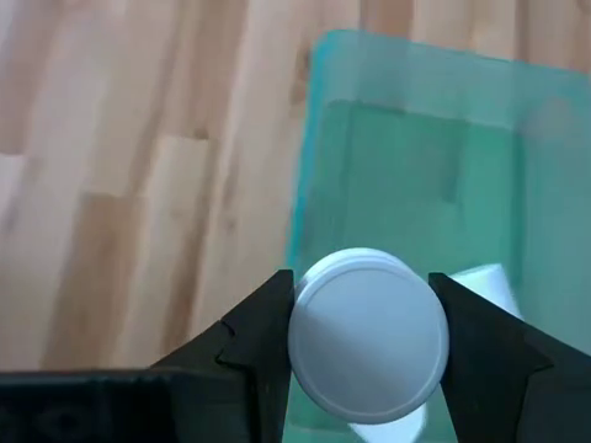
pixel (153, 115) ↔ the pill bottle near (367, 332) distance (inches) = 10.4
depth reading for the pill bottle near (367, 332) (inches) = 3.3
estimated 3D distance, pixel (585, 32) to pixel (122, 254) (inches) = 16.3
estimated depth of pixel (414, 87) (inches) = 11.1
direct distance pixel (414, 87)–pixel (353, 295) (inches) = 9.3
distance camera to pixel (69, 123) (inches) = 11.6
